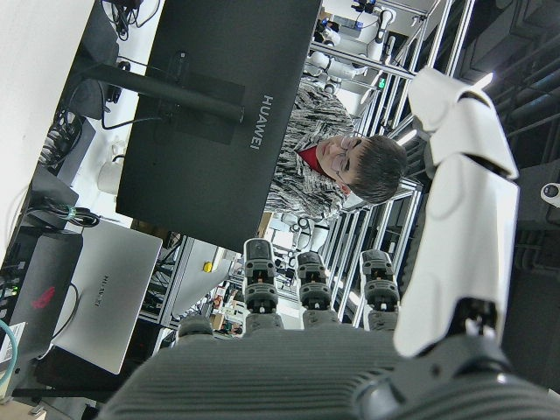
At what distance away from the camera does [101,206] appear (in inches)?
41.54

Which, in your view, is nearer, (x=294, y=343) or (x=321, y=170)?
(x=294, y=343)

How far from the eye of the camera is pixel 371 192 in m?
1.099

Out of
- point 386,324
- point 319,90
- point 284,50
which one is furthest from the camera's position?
point 319,90

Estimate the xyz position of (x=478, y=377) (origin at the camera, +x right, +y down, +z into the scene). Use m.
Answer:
(0.038, 0.031, 0.077)

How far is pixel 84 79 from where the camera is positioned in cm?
77.0

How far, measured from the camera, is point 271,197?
1.311 meters

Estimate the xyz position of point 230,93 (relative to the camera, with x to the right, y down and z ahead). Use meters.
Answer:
(-0.101, -0.238, 0.806)

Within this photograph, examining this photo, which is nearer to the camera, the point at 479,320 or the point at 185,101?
the point at 479,320

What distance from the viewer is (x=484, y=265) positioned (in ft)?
0.294

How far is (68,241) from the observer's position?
0.832 m

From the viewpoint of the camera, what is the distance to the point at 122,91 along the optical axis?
949mm

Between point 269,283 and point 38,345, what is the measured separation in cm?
83.2

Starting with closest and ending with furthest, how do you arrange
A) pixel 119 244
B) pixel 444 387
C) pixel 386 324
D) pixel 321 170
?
1. pixel 444 387
2. pixel 386 324
3. pixel 119 244
4. pixel 321 170

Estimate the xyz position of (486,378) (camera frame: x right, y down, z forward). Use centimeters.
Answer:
(3.9, 3.2, 7.7)

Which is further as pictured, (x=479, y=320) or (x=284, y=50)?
(x=284, y=50)

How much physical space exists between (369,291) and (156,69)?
769 mm

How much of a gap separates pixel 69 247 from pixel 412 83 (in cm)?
86.7

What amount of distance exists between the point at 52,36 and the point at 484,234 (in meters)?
0.654

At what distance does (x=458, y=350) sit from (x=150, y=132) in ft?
2.767

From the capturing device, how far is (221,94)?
2.653ft

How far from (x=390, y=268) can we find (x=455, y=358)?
13.8cm

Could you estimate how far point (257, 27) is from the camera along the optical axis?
0.795 meters
